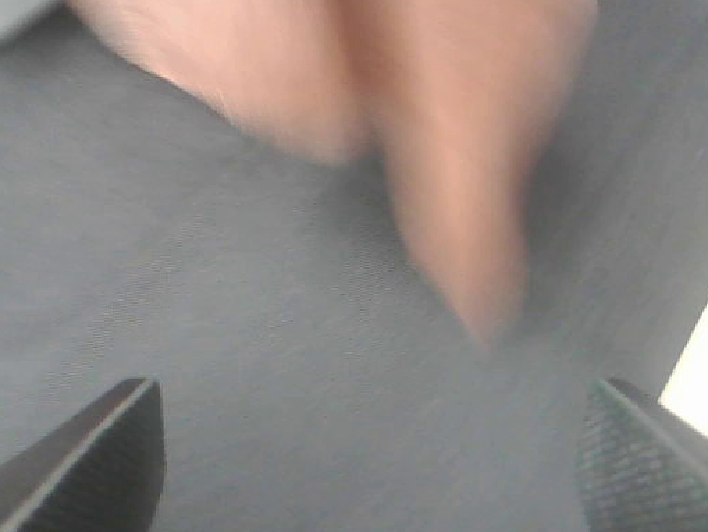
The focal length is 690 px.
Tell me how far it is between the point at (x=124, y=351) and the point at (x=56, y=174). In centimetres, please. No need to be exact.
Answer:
around 13 centimetres
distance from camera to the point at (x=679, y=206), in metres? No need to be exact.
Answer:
around 0.47 metres
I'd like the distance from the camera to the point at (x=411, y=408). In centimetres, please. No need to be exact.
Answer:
around 41 centimetres
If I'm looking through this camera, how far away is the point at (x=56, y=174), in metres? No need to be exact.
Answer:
around 0.46 metres
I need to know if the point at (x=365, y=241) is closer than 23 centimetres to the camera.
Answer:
nope
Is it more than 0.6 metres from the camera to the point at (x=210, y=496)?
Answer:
nope
